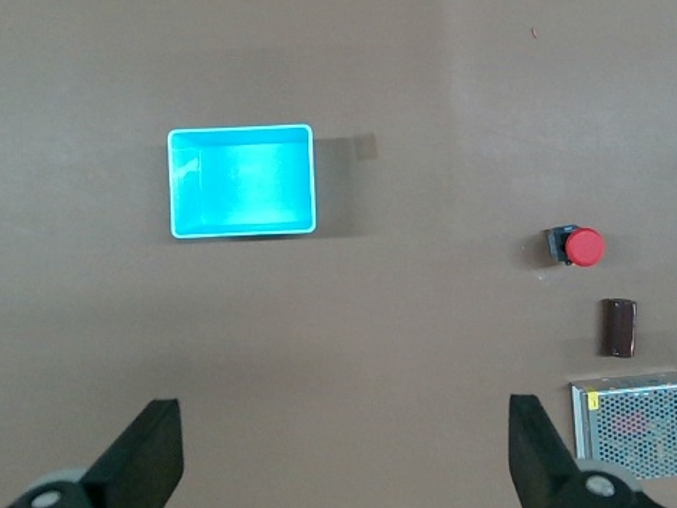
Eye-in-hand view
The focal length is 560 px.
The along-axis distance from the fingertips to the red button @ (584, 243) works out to 387 mm.
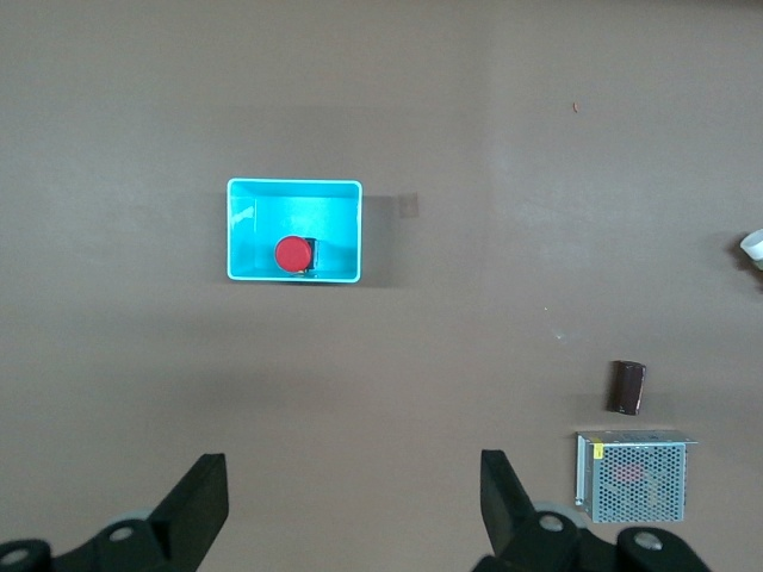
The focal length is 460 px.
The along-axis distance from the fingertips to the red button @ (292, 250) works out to 333 mm.
